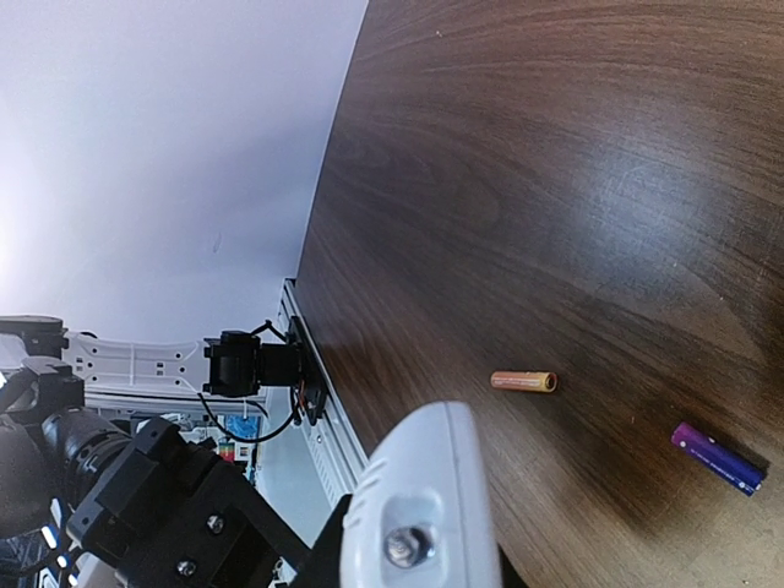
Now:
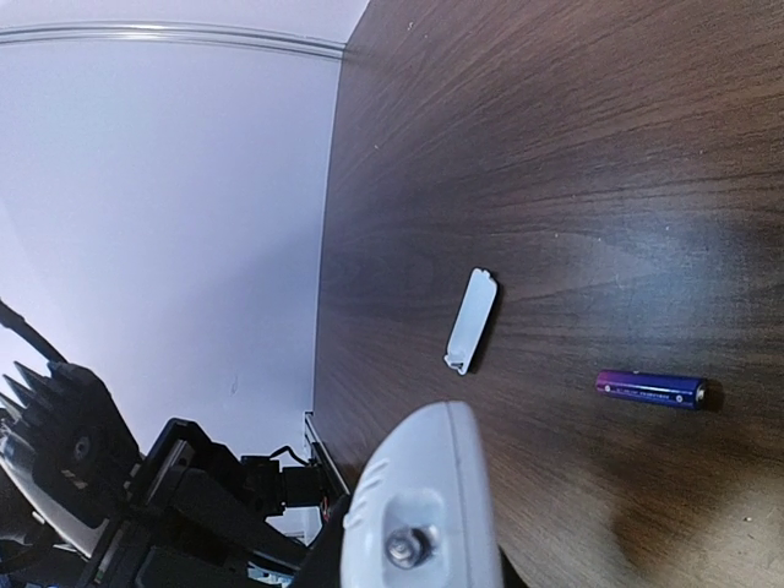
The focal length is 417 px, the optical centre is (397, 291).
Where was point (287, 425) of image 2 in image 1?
[264, 290]
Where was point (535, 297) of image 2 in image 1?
[627, 310]
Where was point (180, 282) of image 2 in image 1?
[173, 129]
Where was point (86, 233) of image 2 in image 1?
[72, 69]
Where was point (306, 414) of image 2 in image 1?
[286, 281]
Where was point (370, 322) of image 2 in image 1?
[394, 224]
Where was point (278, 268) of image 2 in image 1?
[283, 126]
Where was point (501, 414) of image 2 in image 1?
[550, 399]
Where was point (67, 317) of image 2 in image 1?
[43, 163]
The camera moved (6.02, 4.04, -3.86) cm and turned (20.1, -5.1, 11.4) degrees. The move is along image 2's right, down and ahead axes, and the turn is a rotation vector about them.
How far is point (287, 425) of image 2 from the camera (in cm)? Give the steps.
Same point in image 1: (264, 290)
Lens distortion: too large to triangulate
Depth by eye ≈ 74.4 cm
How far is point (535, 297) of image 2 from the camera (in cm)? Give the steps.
Same point in image 1: (627, 310)
Lens distortion: too large to triangulate
Depth by eye ≈ 19.1 cm
